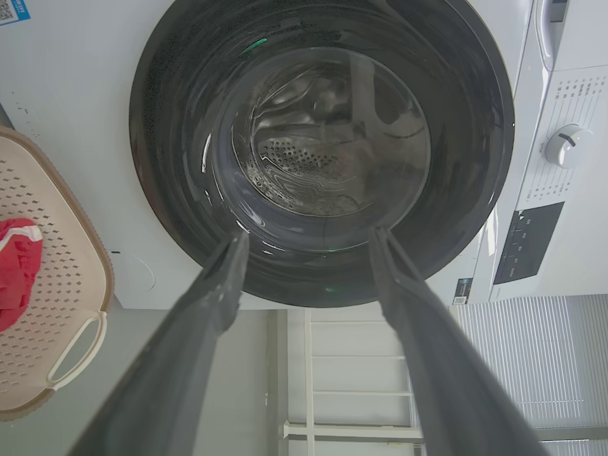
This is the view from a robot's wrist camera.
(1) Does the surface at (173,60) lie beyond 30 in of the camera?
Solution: No.
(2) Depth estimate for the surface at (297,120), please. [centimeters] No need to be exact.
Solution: 46 cm.
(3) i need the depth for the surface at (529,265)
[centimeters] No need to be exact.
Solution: 53 cm.
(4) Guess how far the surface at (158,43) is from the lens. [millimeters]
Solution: 342 mm.
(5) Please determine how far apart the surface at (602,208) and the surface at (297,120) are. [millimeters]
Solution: 526 mm.
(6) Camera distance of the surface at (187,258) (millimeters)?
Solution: 570 mm.
